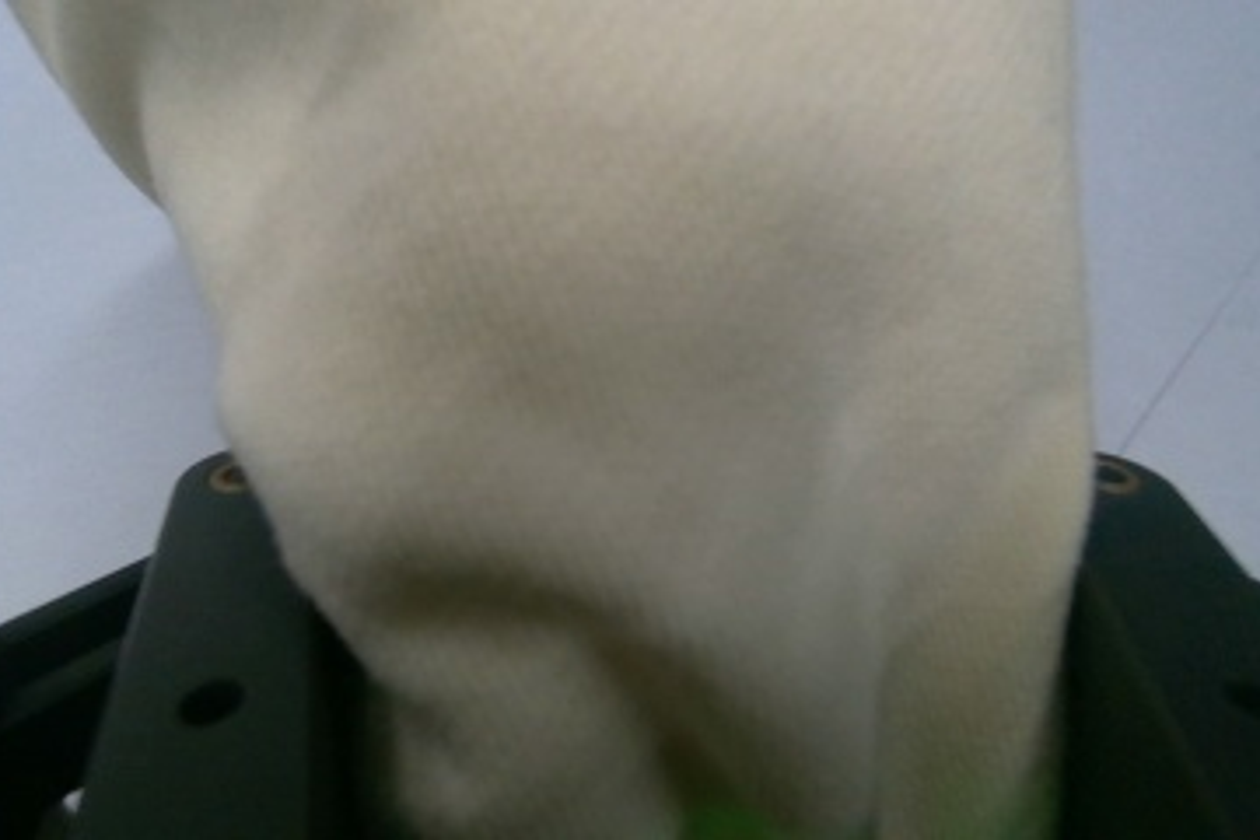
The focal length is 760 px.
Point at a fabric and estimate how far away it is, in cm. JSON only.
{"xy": [663, 435], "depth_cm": 5.6}
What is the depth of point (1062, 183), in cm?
6.1
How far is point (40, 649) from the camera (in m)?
0.070
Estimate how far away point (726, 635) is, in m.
0.059
